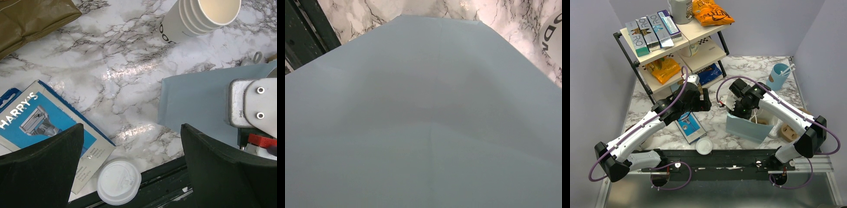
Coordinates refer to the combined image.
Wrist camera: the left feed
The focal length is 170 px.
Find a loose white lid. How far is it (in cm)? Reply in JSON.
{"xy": [119, 182], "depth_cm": 36.0}
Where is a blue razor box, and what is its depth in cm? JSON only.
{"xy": [43, 125], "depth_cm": 29.3}
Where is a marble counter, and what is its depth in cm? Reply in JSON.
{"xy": [129, 65], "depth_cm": 37.7}
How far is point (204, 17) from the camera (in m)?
0.255
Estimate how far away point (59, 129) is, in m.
0.303
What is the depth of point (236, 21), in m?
0.488
